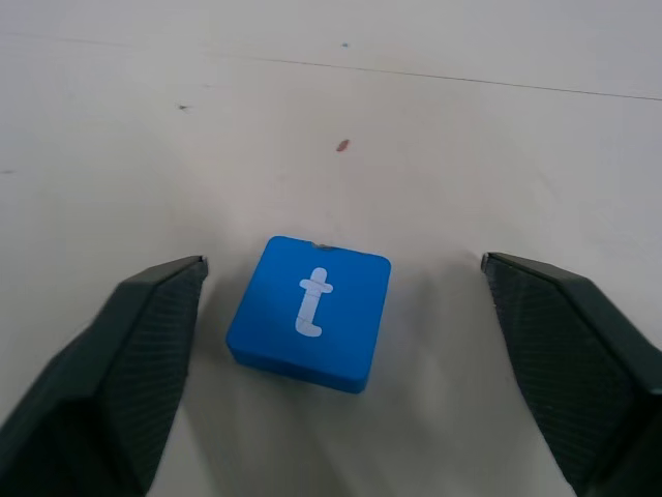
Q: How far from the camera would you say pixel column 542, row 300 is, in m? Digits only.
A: 0.075
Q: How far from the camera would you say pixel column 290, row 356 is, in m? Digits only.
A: 0.084
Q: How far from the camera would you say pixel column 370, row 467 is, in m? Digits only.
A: 0.083
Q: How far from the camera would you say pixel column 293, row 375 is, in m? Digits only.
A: 0.088
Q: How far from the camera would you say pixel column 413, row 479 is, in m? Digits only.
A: 0.081
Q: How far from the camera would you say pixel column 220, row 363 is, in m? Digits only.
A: 0.097
